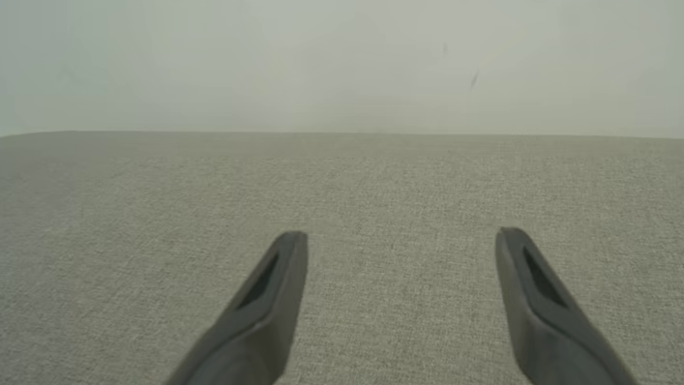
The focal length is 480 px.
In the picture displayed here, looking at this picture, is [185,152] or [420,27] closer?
[185,152]

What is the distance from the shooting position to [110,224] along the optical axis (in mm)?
328

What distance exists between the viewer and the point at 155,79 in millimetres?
668

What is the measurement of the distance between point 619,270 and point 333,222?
16.0 cm

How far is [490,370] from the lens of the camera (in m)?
0.18

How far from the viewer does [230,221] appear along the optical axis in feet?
1.01

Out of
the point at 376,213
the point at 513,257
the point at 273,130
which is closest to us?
the point at 513,257

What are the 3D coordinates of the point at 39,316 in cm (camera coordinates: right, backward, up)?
(-15.3, -26.5, -6.4)

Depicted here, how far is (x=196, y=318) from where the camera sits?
24.1 centimetres

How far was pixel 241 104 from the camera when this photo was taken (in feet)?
2.10

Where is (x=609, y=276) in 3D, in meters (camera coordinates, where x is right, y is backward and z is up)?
(0.129, -0.213, -0.041)

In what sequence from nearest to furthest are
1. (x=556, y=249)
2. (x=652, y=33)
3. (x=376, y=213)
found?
(x=556, y=249) < (x=376, y=213) < (x=652, y=33)

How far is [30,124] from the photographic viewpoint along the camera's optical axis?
790mm

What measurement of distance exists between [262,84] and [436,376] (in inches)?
19.38

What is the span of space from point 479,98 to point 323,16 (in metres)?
0.20

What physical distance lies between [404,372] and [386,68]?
0.41 metres

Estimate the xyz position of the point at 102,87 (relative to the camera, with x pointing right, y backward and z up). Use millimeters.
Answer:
(-325, -705, 144)

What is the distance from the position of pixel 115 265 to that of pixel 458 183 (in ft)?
0.69

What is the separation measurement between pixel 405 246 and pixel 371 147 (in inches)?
5.79

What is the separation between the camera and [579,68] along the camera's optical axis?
46.7cm

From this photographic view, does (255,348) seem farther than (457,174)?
No

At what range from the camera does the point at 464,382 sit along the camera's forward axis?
18.2 cm

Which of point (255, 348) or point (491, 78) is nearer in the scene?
point (255, 348)
